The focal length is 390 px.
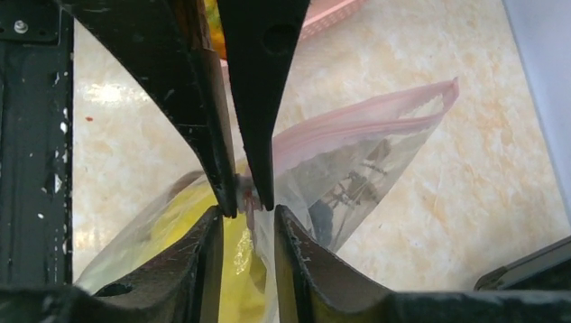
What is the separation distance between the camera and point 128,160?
41.9 centimetres

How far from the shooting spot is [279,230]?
14.1cm

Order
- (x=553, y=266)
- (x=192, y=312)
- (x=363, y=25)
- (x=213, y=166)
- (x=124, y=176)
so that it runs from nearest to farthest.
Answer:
(x=192, y=312)
(x=213, y=166)
(x=124, y=176)
(x=553, y=266)
(x=363, y=25)

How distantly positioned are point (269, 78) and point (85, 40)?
1.411ft

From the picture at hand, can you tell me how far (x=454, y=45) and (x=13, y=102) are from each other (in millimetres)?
628

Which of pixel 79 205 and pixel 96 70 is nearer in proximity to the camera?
pixel 79 205

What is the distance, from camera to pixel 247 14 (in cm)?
7.5

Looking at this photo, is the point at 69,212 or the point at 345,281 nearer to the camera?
the point at 345,281

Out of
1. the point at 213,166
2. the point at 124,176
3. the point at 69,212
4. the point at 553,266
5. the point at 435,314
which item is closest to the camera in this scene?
the point at 435,314

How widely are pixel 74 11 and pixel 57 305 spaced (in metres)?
0.056

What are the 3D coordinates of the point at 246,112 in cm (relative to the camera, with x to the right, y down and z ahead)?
(-1.0, -1.3, 10.2)

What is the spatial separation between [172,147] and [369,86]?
292mm

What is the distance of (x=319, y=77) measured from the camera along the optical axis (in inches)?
21.18

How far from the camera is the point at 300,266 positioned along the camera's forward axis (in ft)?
0.299

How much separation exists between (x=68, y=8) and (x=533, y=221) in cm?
68.9

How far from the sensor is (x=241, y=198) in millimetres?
139

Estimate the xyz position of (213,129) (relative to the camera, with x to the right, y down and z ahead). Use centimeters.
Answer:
(-2.0, -0.9, 10.4)

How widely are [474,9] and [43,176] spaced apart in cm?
71.0

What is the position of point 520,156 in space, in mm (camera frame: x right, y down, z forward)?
(369, -8, 634)

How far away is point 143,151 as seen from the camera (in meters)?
0.427

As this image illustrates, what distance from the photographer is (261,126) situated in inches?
4.19

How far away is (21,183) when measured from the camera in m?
0.370

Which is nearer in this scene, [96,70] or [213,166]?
[213,166]
